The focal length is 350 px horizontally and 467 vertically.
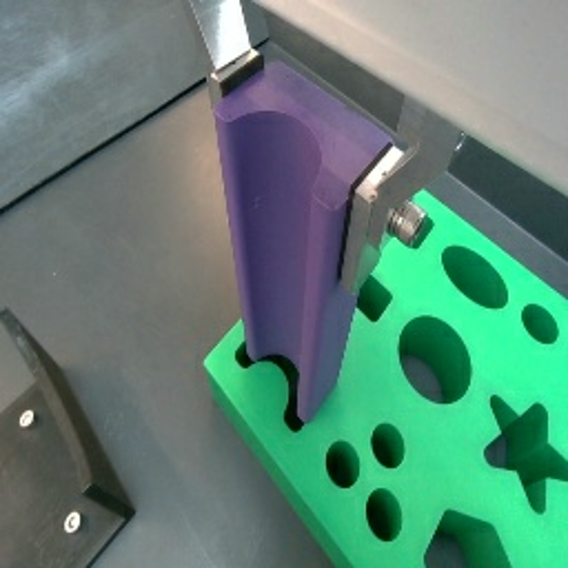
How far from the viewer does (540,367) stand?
244 mm

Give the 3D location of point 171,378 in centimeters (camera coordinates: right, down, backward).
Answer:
(-8.8, 5.9, -28.7)

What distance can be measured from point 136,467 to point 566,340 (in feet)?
1.074

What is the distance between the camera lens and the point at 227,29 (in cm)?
12.4

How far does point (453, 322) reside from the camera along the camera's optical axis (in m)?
0.258

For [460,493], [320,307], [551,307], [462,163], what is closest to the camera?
[320,307]

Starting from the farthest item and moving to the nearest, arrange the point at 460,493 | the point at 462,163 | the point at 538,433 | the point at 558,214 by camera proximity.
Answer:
the point at 462,163 > the point at 558,214 > the point at 538,433 > the point at 460,493

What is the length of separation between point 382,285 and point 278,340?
0.102 m

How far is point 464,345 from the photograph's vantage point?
251 millimetres

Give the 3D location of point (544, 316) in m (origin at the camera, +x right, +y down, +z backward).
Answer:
(0.209, 0.019, -0.268)

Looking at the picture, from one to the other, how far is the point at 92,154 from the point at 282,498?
0.357 metres

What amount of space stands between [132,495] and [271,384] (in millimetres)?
121

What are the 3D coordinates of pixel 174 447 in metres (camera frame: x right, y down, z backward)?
(-0.079, 0.094, -0.264)

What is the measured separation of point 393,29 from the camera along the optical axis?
0.072 m

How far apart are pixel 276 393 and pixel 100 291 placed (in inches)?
7.62

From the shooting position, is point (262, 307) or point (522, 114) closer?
point (522, 114)

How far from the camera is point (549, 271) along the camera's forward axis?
1.123ft

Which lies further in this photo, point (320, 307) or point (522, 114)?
point (320, 307)

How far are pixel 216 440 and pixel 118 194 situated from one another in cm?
23.4

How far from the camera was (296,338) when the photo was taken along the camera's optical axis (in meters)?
0.209

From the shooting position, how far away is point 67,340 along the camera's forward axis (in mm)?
300

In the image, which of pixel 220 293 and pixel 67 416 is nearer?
pixel 67 416

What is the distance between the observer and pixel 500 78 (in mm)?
63
